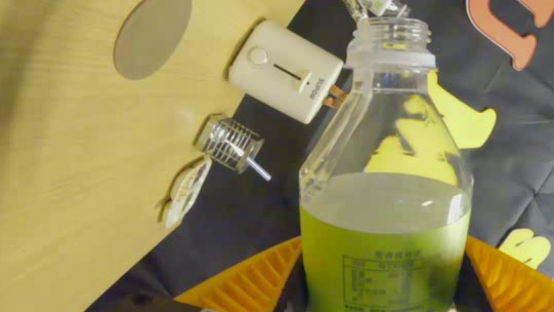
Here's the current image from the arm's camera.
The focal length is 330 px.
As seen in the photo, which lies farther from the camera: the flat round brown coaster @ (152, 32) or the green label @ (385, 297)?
the flat round brown coaster
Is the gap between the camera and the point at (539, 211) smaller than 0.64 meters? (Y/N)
N
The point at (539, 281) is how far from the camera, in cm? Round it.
8 centimeters
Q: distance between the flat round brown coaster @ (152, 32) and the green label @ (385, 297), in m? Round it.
0.33 meters
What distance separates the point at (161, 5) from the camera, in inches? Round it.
11 inches
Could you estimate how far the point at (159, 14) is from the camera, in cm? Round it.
29 centimeters
